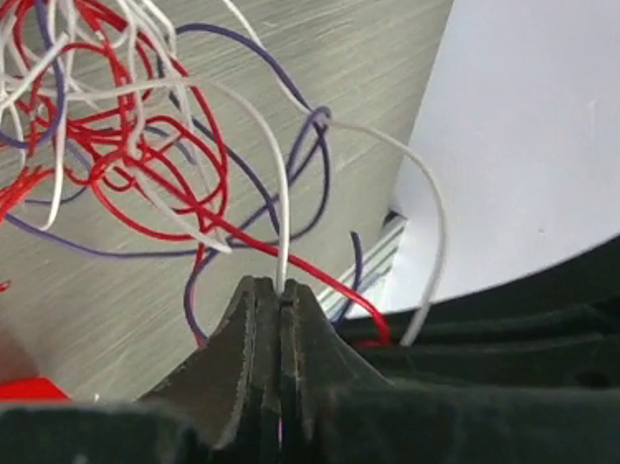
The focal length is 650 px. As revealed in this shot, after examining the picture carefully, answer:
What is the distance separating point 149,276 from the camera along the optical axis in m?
0.34

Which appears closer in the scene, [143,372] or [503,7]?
[143,372]

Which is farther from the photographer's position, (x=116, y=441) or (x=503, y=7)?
(x=503, y=7)

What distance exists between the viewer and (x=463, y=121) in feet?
1.99

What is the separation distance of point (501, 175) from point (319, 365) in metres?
0.56

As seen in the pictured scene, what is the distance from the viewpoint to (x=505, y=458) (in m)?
0.03

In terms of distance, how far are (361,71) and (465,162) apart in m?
0.23

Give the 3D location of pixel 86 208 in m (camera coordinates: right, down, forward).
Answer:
(-0.096, -0.010, 0.276)

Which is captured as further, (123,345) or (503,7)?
(503,7)

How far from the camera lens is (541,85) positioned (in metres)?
0.55

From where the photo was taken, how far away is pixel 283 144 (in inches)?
15.53

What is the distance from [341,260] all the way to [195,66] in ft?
1.11

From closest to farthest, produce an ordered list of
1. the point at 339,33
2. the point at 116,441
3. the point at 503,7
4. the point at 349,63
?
the point at 116,441 → the point at 339,33 → the point at 349,63 → the point at 503,7

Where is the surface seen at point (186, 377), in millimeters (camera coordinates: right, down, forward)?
(-17, 19, 87)

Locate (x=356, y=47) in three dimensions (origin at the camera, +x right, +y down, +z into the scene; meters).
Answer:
(0.029, -0.117, 0.408)

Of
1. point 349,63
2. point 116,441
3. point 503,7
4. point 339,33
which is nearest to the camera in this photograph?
point 116,441

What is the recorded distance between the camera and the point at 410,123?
1.856 feet

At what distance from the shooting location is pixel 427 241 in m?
0.71

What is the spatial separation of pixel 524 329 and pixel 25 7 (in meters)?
0.16

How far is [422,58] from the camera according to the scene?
0.51m

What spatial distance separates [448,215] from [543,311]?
0.51 meters

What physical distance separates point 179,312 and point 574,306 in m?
0.27

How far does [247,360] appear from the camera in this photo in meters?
0.09
